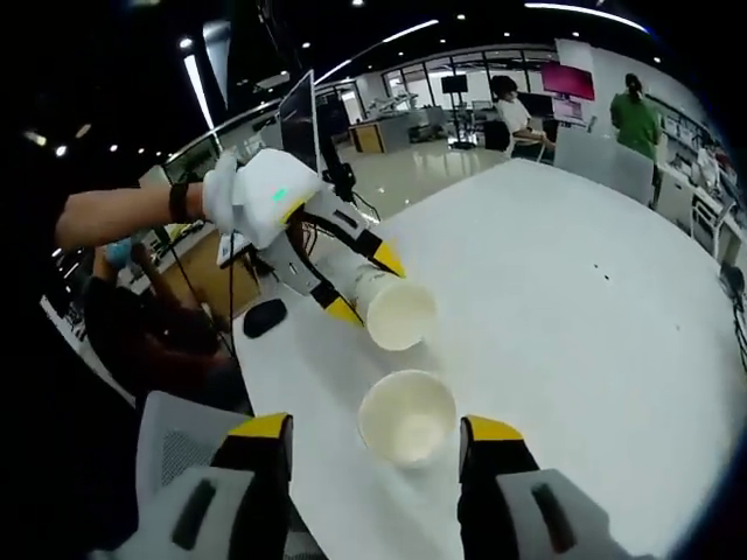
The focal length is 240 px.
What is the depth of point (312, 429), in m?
0.278
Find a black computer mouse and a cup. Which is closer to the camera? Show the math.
Black computer mouse: pixel (265, 314), depth ≈ 43.6 cm
Cup: pixel (395, 308), depth ≈ 21.4 cm
Depths: 21.4 < 43.6
Closer: cup
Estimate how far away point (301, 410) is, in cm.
30.2
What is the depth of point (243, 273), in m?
1.640
